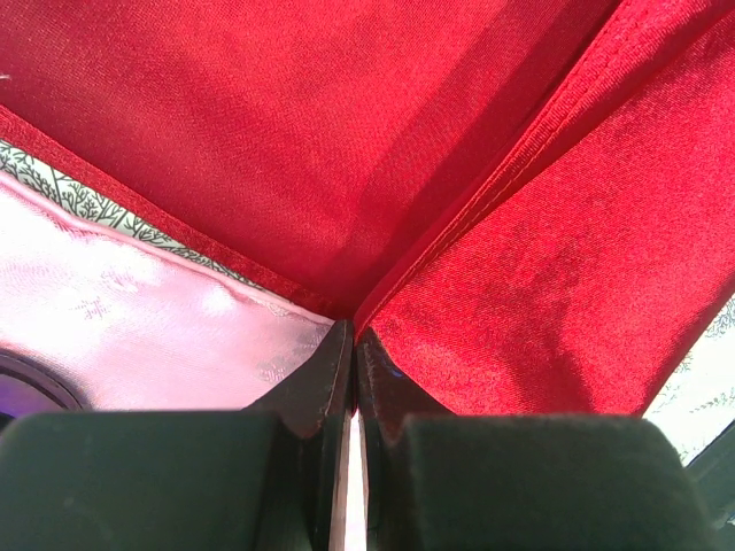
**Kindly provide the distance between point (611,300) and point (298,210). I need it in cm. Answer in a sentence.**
Taking depth into account, point (611,300) and point (298,210) are 12.4 cm apart.

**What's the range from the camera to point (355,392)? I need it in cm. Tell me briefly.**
Looking through the camera, point (355,392) is about 8.8 cm away.

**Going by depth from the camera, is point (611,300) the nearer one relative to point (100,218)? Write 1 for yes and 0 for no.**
0

